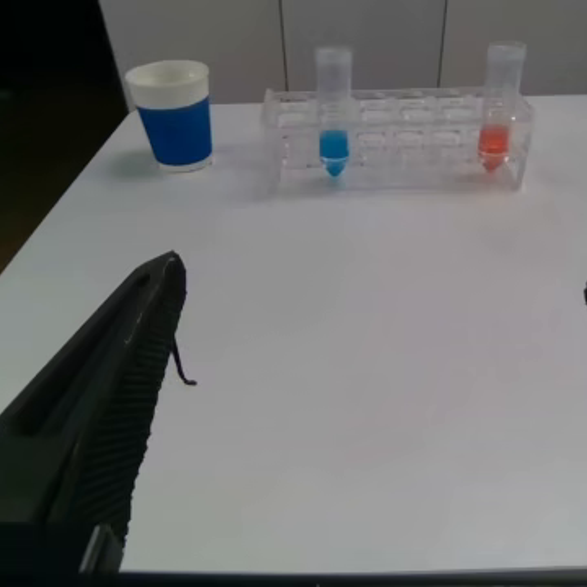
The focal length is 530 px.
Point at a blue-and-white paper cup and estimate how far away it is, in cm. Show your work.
Position in the image: (185, 136)
Endpoints: (166, 60), (171, 170)
Size in the image = √((171 - 166)² + (170 - 60)²) = 110 px
Actual size ≈ 10.8 cm
Depth = focal length × actual size / size in the image = 530 × 10.8 / 110 = 52.0 cm
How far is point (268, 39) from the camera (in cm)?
130.1
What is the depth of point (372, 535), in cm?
24.8
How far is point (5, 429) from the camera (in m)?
0.070
